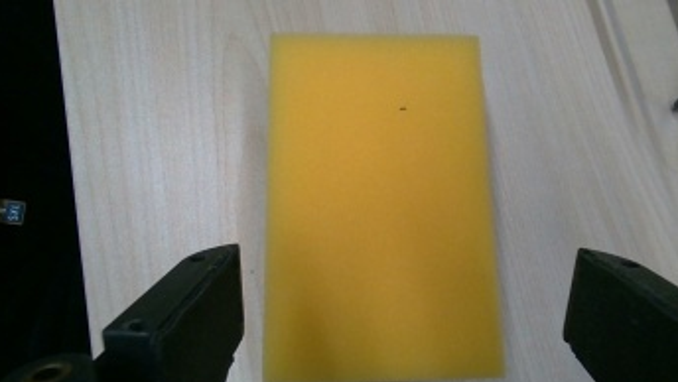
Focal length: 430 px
From one end to the other, the yellow sponge at pixel (381, 308) is roughly 10.7 cm.
Side to side, the width of the yellow sponge at pixel (381, 308) is about 6.8 cm.
From the lens, the yellow sponge at pixel (381, 308) is about 12.6 cm away.
